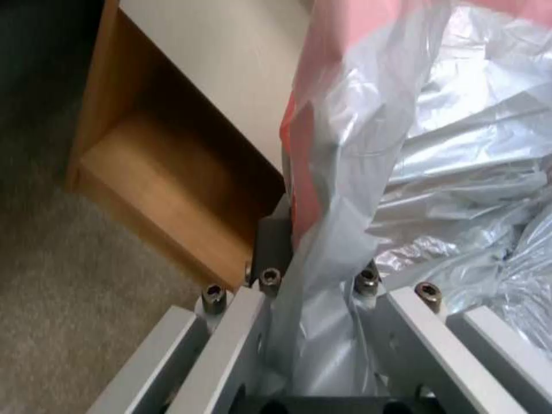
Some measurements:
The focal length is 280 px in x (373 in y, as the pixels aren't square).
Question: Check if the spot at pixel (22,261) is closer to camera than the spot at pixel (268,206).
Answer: yes

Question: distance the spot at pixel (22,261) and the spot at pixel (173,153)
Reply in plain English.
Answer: The vector from the spot at pixel (22,261) to the spot at pixel (173,153) has a length of 25.2 centimeters.

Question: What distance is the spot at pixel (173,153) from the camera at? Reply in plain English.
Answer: In this image, the depth of the spot at pixel (173,153) is roughly 52.7 centimeters.

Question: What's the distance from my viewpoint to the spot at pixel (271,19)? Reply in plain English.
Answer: From where the picture was taken, the spot at pixel (271,19) is about 26.2 centimeters away.

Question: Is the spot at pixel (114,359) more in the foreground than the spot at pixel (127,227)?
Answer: yes

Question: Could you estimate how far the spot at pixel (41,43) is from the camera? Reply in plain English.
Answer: The camera is separated from the spot at pixel (41,43) by 46.4 centimeters.

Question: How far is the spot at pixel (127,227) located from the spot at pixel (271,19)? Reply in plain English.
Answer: The spot at pixel (271,19) lies at a distance from the spot at pixel (127,227) of about 36.5 centimeters.

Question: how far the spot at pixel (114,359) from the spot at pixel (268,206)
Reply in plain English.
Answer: Straight-line distance, the spot at pixel (114,359) to the spot at pixel (268,206): 35.8 centimeters.

